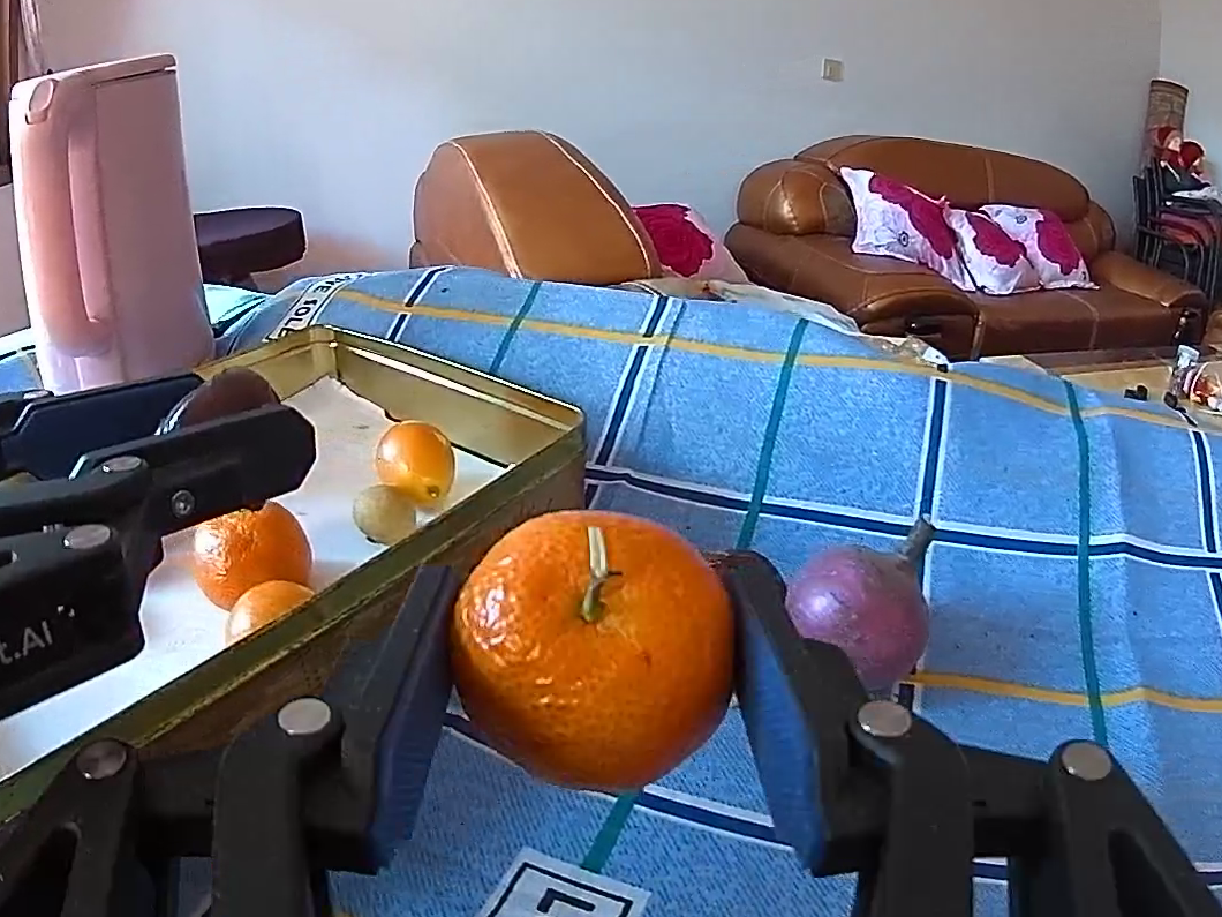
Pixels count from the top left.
width across the mandarin at (x=589, y=626):
41 mm
the blue checked cloth at (x=1185, y=560) → the mandarin at (x=589, y=626) length:
308 mm
nearest to cam (the blue checked cloth|the mandarin at (x=589, y=626)):
the mandarin
